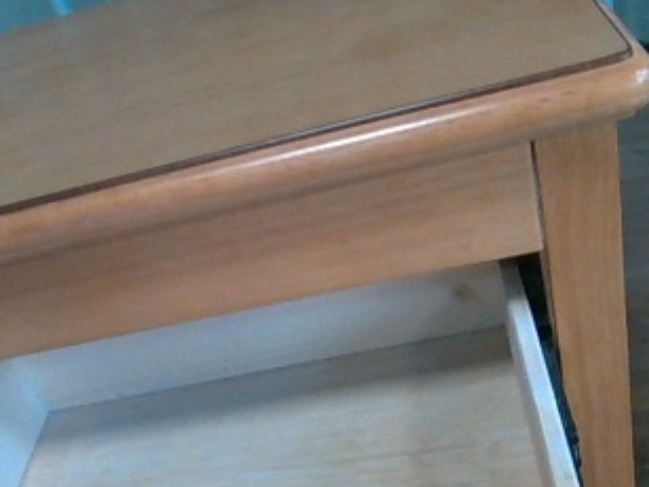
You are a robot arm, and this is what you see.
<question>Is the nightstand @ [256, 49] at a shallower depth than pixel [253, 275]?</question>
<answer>No</answer>
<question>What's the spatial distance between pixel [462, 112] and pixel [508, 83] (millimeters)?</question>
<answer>I'd say 24 mm.</answer>
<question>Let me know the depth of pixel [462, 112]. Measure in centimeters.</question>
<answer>Approximately 37.6 cm.</answer>
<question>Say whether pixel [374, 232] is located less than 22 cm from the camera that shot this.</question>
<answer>No</answer>
